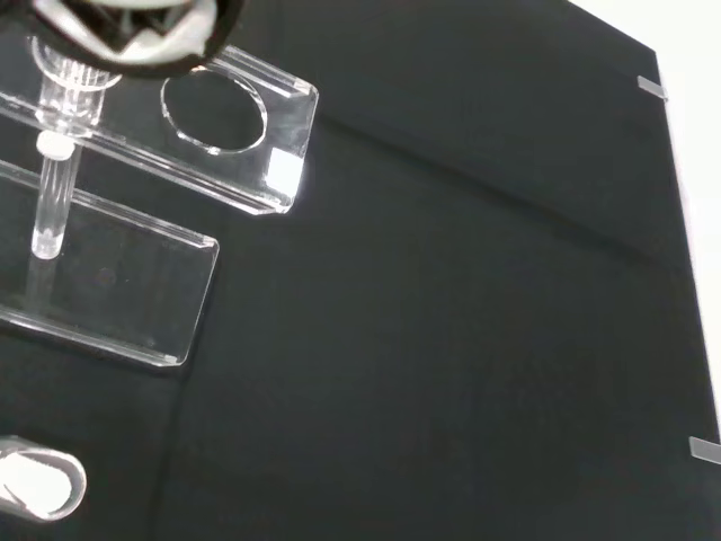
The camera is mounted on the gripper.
From the viewpoint of this photo, the surface at (x=530, y=512) is 52 centimetres away.
From the viewpoint of this photo, the surface at (x=279, y=145) is 31 centimetres away.
From the viewpoint of this photo, the surface at (x=653, y=484) is 58 centimetres away.
